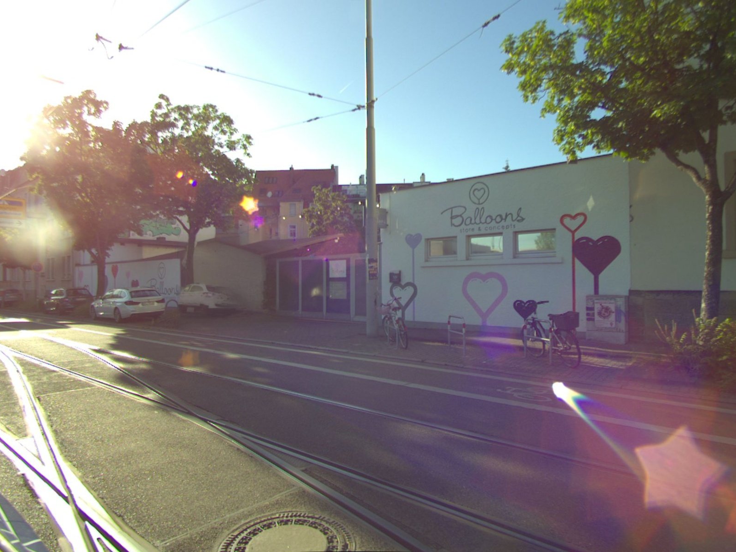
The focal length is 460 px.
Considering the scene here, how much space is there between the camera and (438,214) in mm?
13433

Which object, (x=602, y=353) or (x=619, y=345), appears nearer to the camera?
(x=602, y=353)

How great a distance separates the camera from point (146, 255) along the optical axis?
27.1m

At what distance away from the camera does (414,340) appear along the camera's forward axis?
11.9 metres

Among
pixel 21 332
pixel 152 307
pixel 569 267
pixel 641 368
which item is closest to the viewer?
pixel 641 368

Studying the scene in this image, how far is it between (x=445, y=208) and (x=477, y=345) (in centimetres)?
427

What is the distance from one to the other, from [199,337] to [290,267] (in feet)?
16.4

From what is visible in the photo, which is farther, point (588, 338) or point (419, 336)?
point (419, 336)

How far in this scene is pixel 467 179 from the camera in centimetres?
1277

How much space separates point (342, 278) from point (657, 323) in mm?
9525

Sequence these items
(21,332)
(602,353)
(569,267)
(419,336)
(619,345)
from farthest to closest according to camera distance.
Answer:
(21,332) → (419,336) → (569,267) → (619,345) → (602,353)

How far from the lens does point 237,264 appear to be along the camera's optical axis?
1995cm

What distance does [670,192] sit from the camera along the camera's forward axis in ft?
32.3

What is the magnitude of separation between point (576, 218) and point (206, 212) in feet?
39.5

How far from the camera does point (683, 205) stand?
9.71 meters

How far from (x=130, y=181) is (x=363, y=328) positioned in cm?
956

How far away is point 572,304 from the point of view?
11.1m

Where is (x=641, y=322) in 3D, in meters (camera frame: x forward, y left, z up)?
(10.11, -5.94, -0.98)

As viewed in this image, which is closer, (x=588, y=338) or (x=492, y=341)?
(x=588, y=338)

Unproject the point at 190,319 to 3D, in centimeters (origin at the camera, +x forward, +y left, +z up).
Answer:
(1641, 642, -150)

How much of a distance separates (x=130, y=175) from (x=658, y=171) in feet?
52.0

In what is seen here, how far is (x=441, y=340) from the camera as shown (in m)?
11.7

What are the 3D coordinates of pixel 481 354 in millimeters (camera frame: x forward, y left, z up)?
(9982, -2453, -1650)
